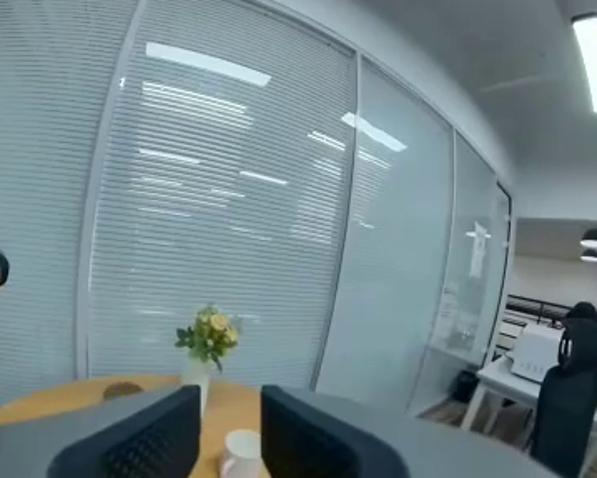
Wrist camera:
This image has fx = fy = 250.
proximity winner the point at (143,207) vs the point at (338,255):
The point at (143,207).
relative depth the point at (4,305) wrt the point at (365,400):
-1.02 m.
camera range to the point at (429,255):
1.74 m.
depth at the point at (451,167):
1.91 m.
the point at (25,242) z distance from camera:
0.51 m.
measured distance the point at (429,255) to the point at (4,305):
2.28 m.
